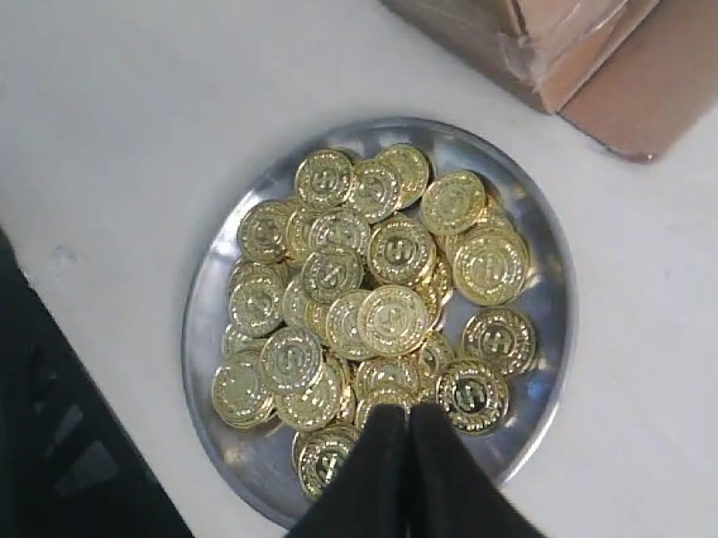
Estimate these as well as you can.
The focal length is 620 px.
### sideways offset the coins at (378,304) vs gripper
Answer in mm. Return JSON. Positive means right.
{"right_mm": -10}

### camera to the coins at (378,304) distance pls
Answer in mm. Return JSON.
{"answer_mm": 299}

